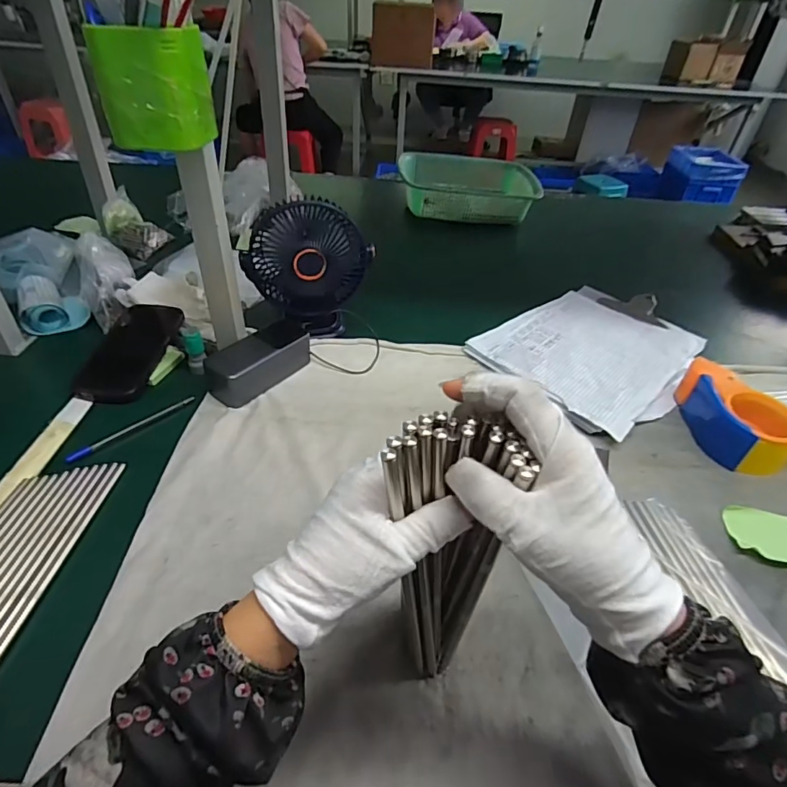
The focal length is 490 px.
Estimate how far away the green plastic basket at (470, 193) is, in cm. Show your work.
Opposite edges: (401, 179), (544, 194)
Physical size ≈ 32.3 cm
Size in pixels = sqrt((544 - 401)^2 + (194 - 179)^2) = 144 px
Distance from the camera = focal length * physical size / size in pixels = 490 * 32.3 / 144 = 109.9 cm
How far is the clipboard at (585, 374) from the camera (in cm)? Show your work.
Opposite edges: (465, 351), (705, 339)
Physical size ≈ 34.2 cm
Size in pixels = sqrt((705 - 465)^2 + (351 - 339)^2) = 240 px
Distance from the camera = focal length * physical size / size in pixels = 490 * 34.2 / 240 = 69.8 cm
